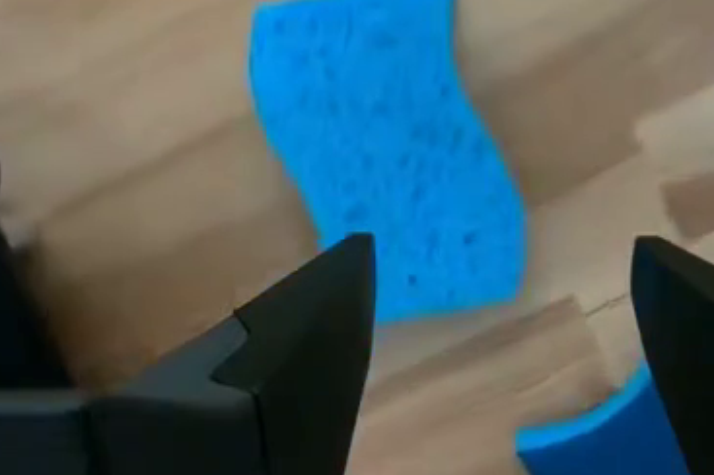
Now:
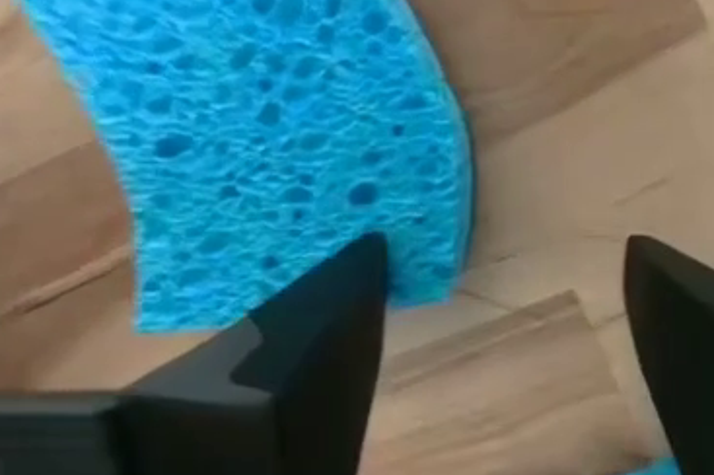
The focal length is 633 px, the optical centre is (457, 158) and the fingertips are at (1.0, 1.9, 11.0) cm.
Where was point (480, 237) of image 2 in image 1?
[524, 262]
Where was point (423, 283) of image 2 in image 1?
[502, 289]
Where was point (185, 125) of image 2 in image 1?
[364, 198]
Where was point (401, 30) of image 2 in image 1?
[500, 150]
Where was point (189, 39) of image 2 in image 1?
[370, 151]
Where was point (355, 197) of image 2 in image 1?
[465, 239]
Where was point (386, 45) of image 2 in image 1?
[492, 158]
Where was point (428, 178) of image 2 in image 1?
[511, 228]
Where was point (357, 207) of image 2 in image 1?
[466, 245]
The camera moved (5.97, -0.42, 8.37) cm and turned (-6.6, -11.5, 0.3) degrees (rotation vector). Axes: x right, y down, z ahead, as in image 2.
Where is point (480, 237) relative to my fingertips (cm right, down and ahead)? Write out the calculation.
Match in image 1: (524, 262)
Lens distortion: small
Corrected for the turn = (524, 262) rotated by (6.6, 11.5, -0.3) degrees = (656, 190)
Shift in x = 656 − 480 = 176 px
Pixels from centre = 656 − 457 = 199 px
Depth = (focal length × move right − pixels from centre × move ahead) / shift = (633 × 5.97 − 199 × 8.37) / 176 = (3779.01 − 1665.63) / 176 = 2113.38 / 176 = 12.0 cm
Right of the camera = (x − centre x) × depth / focal length = (480 − 457) × 12.0 / 633 = 0.4 cm
Down from the camera = (y − centre y) × depth / focal length = (237 − 158) × 12.0 / 633 = 1.5 cm
From the fingertips = (right, down, depth) − fingertips = (0.4, 1.5, 12.0) − (1.0, 1.9, 11.0) = (-0.6, -0.4, 1.0) cm
Would closing now pinch that exact spot? maybe
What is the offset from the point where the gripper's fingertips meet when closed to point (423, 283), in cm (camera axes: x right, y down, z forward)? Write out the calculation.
Match in image 1: (502, 289)
Lens distortion: small
Corrected for the turn = (502, 289) rotated by (6.6, 11.5, -0.3) degrees = (632, 217)
Shift in x = 632 − 423 = 209 px
Pixels from centre = 632 − 457 = 175 px
Depth = (focal length × move right − pixels from centre × move ahead) / shift = (633 × 5.97 − 175 × 8.37) / 209 = (3779.01 − 1464.75) / 209 = 2314.26 / 209 = 11.1 cm
Right of the camera = (x − centre x) × depth / focal length = (423 − 457) × 11.1 / 633 = -0.6 cm
Down from the camera = (y − centre y) × depth / focal length = (283 − 158) × 11.1 / 633 = 2.2 cm
From the fingertips = (right, down, depth) − fingertips = (-0.6, 2.2, 11.1) − (1.0, 1.9, 11.0) = (-1.6, 0.3, 0.1) cm
Would closing now pinch that exact spot? yes
